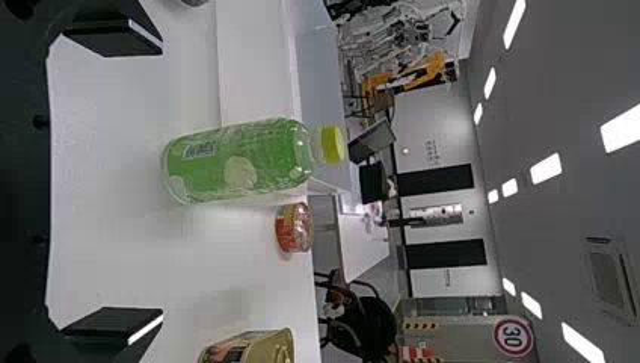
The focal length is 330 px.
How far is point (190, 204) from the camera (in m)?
0.31
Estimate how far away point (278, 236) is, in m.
0.47
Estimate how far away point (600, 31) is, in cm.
306.2
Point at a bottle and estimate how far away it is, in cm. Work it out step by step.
Location: (240, 161)
Edges: (165, 174), (343, 142)
Size in the image = sqrt((343 - 165)^2 + (174 - 142)^2) = 181 px
True size ≈ 15.5 cm
Distance = focal length * true size / size in the image = 330 * 15.5 / 181 = 28.3 cm
